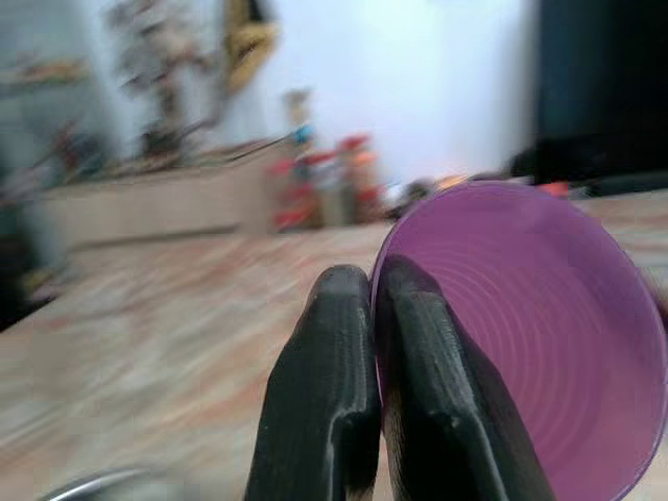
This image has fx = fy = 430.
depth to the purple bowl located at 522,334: 127 millimeters
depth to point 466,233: 124 millimeters
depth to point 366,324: 70 millimeters
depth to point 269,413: 61 millimeters
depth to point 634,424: 96 millimeters
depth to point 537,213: 113 millimeters
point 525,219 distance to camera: 117 millimeters
